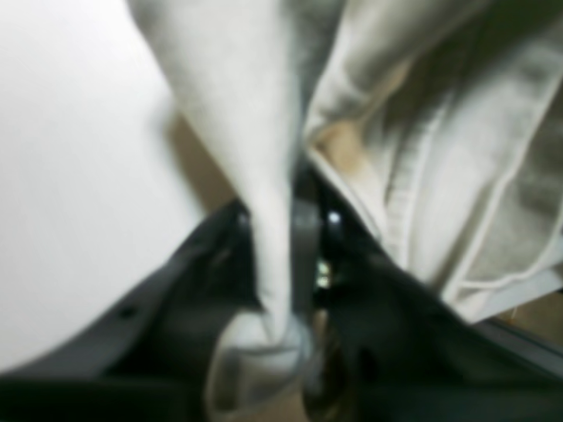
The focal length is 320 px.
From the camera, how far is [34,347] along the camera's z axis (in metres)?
0.113

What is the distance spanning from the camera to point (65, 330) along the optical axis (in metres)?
0.116

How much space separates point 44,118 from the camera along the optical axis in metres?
0.106

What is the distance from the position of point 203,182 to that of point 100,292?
5.6 cm

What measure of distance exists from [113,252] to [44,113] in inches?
2.06

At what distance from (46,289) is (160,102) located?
0.078m

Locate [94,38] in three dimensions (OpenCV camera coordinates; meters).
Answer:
(-0.063, -0.058, 0.107)

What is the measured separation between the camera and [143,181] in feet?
0.388

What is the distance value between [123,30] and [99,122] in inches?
1.30

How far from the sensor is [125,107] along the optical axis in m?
0.113

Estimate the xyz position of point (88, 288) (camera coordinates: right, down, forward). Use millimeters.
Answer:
(-71, 29, 116)

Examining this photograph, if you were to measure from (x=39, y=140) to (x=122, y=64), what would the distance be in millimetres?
38

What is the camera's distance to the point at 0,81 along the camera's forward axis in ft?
0.331

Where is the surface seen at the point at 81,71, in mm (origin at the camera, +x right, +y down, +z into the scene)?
(-68, -47, 108)

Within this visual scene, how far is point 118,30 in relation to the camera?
0.359ft

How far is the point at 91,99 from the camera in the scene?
0.360ft

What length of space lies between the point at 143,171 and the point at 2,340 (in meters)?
0.077

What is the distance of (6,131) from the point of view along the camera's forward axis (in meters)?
0.103
